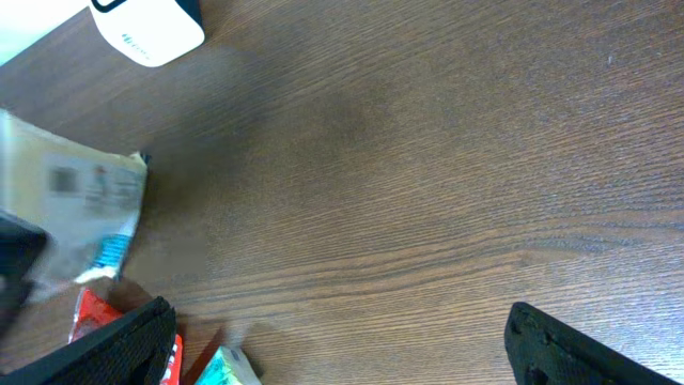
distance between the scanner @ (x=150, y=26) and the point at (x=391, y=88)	237 mm
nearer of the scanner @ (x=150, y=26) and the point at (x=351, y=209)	the point at (x=351, y=209)
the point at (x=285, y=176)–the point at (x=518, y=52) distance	202 mm
